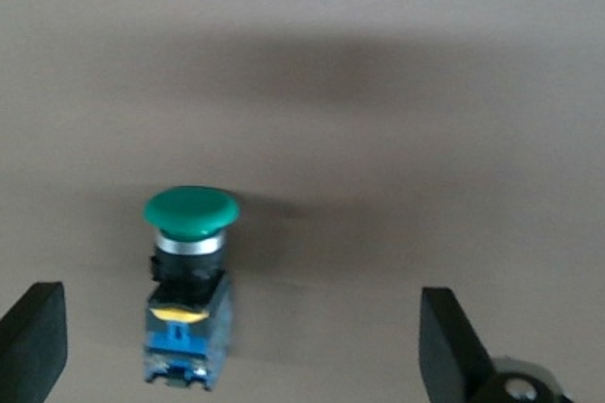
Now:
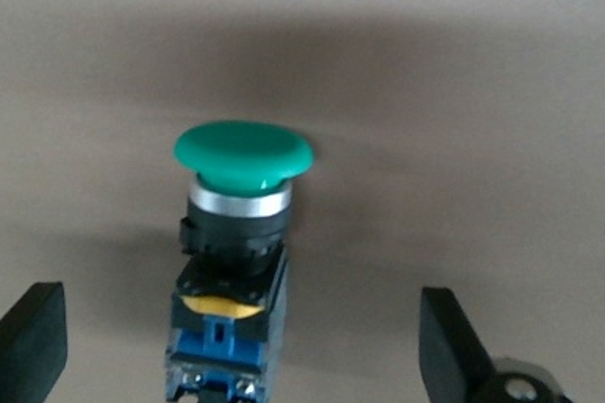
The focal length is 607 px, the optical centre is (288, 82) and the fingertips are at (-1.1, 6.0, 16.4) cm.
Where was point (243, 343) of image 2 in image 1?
[194, 339]
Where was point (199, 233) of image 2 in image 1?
[162, 267]
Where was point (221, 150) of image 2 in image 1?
[175, 212]
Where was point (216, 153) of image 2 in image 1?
[171, 214]
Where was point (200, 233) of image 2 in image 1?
[163, 267]
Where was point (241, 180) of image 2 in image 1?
[188, 232]
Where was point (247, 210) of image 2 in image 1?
[193, 249]
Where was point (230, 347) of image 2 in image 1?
[186, 342]
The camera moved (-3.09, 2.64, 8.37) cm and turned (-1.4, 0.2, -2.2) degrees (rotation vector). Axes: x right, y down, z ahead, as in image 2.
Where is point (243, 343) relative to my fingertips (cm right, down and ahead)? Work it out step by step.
In image 1: (194, 339)
Lens distortion: small
Without the rotation = (194, 339) rotated by (1.4, -0.2, 2.2) degrees = (183, 318)
Disparity in x = 183 − 243 = -60 px
Pixels from centre = 183 − 288 = -105 px
Depth = (focal length × move right − pixels from centre × move ahead) ÷ disparity = (607 × (-3.09) − (-105) × 8.37) ÷ (-60) = (-1875.63 − (-878.85)) ÷ (-60) = -996.78 ÷ (-60) = 16.6 cm
Right of the camera = (x − centre x) × depth ÷ focal length = (243 − 288) × 16.6 ÷ 607 = -1.2 cm
Down from the camera = (y − centre y) × depth ÷ focal length = (343 − 82) × 16.6 ÷ 607 = 7.1 cm
Offset = (right, down, depth) − fingertips = (-1.2, 7.1, 16.6) − (-1.1, 6.0, 16.4) = (-0.1, 1.1, 0.2) cm
Is that point where the fingertips would close? maybe
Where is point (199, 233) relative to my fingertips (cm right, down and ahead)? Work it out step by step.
In image 1: (162, 267)
Lens distortion: small
Without the rotation = (162, 267) rotated by (1.4, -0.2, 2.2) degrees = (154, 246)
Disparity in x = 154 − 199 = -45 px
Pixels from centre = 154 − 288 = -134 px
Depth = (focal length × move right − pixels from centre × move ahead) ÷ disparity = (607 × (-3.09) − (-134) × 8.37) ÷ (-45) = (-1875.63 − (-1121.58)) ÷ (-45) = -754.05 ÷ (-45) = 16.8 cm
Right of the camera = (x − centre x) × depth ÷ focal length = (199 − 288) × 16.8 ÷ 607 = -2.5 cm
Down from the camera = (y − centre y) × depth ÷ focal length = (233 − 82) × 16.8 ÷ 607 = 4.2 cm
Offset = (right, down, depth) − fingertips = (-2.5, 4.2, 16.8) − (-1.1, 6.0, 16.4) = (-1.4, -1.8, 0.4) cm
Is that point where the fingertips would close? maybe
